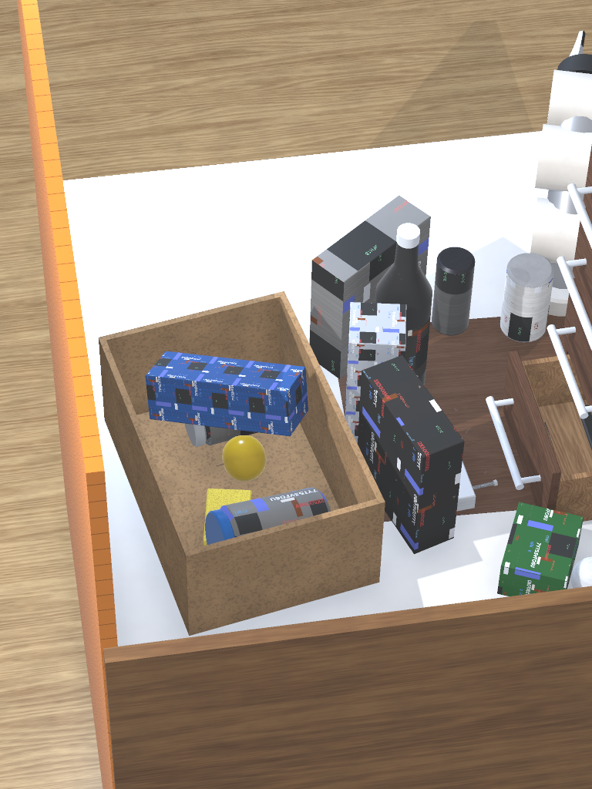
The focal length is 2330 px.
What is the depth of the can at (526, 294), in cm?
345.6
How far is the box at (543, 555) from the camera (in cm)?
293.8
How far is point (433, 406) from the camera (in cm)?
295.9
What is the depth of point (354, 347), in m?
3.032
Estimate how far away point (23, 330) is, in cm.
437.9
